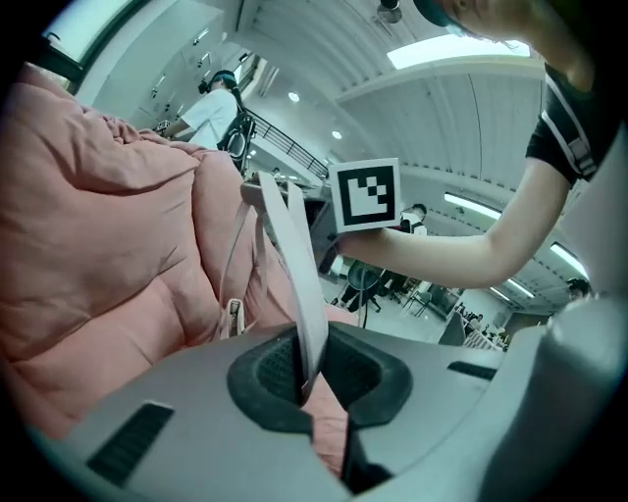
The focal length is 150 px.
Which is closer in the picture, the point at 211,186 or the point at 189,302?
the point at 189,302

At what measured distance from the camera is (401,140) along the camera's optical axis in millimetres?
2191

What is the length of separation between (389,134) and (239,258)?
334.1cm

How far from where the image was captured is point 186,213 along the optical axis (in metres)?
0.242

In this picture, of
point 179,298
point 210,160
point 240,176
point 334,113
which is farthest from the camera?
point 334,113

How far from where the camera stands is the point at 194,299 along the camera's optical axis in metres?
0.253

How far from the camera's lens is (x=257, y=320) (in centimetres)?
36.1

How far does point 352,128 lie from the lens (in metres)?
2.329

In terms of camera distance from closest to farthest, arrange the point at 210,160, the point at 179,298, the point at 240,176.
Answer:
the point at 179,298, the point at 210,160, the point at 240,176

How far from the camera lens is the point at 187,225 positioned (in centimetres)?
24.8

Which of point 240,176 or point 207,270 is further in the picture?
point 240,176

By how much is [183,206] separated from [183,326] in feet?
0.774

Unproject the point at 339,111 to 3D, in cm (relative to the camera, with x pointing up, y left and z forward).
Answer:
(241.1, -49.4, 205.5)

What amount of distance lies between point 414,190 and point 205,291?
462.4 centimetres

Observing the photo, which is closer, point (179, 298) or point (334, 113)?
point (179, 298)

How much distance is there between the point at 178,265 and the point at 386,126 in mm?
3342

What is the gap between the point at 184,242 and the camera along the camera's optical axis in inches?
9.52

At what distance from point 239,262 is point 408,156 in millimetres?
3633

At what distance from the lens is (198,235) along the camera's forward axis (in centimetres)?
28.7

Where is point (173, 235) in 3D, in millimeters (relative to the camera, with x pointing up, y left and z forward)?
(21, 237, 203)

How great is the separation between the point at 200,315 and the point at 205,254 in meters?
0.135

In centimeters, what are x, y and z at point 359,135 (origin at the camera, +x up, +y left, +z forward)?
(220.3, -95.3, 244.2)

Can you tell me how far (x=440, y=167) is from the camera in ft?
7.007
